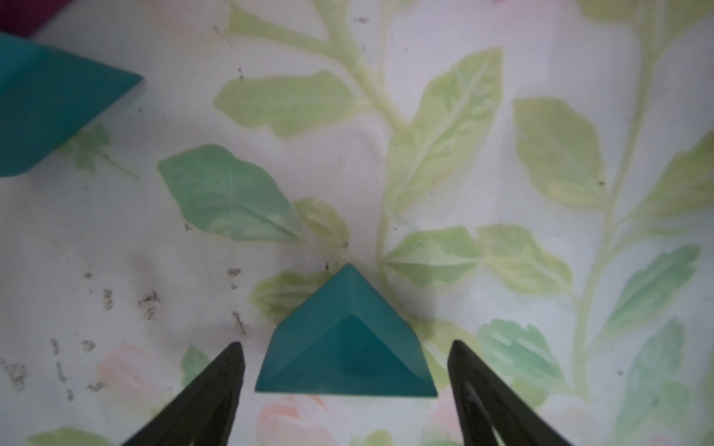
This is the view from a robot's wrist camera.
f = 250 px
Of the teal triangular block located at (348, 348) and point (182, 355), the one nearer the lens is the teal triangular block located at (348, 348).
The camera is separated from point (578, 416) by 119 millimetres.
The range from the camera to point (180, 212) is 93 millimetres.
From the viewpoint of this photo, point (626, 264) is 101 millimetres away.
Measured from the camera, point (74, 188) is 91 millimetres away.
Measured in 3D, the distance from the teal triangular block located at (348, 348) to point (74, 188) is 110 millimetres.
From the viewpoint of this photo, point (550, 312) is 105 millimetres away.
